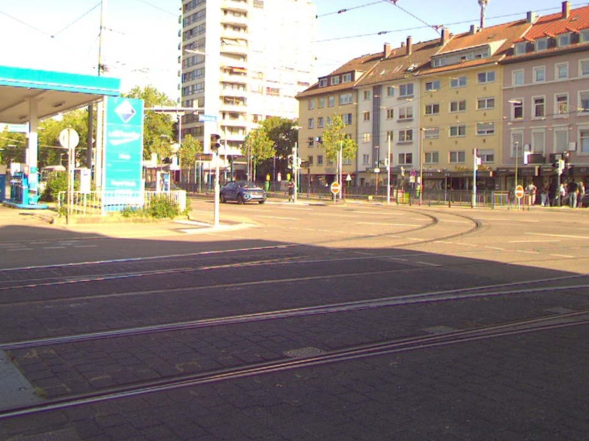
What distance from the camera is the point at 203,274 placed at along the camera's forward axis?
26.7ft

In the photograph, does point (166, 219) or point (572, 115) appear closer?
point (166, 219)

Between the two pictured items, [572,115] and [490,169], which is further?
[490,169]

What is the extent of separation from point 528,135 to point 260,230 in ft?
180

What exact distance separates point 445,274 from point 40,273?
5690mm

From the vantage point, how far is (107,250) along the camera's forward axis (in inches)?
414

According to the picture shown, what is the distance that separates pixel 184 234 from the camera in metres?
14.6

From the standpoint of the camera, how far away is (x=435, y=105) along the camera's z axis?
72.8 metres

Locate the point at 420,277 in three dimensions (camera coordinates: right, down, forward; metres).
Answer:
(1.71, 0.75, 8.77)

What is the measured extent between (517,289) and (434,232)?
8153 millimetres

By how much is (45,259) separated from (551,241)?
11.2 m

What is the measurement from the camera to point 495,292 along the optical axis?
7.88m

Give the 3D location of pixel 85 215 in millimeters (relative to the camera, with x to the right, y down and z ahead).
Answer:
(-6350, -127, 17497)

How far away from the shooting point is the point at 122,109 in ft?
62.4

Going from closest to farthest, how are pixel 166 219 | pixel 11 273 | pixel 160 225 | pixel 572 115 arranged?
pixel 11 273, pixel 160 225, pixel 166 219, pixel 572 115

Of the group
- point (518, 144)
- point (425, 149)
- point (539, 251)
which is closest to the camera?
point (539, 251)

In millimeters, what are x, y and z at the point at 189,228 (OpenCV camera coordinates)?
(-2995, 228, 16832)

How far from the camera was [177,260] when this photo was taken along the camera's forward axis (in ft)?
31.2

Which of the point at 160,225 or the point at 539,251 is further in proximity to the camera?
the point at 160,225

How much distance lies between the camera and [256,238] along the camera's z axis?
13.7 m

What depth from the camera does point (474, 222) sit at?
20.2 m

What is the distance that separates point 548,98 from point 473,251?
185 ft

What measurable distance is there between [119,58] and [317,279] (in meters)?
24.3
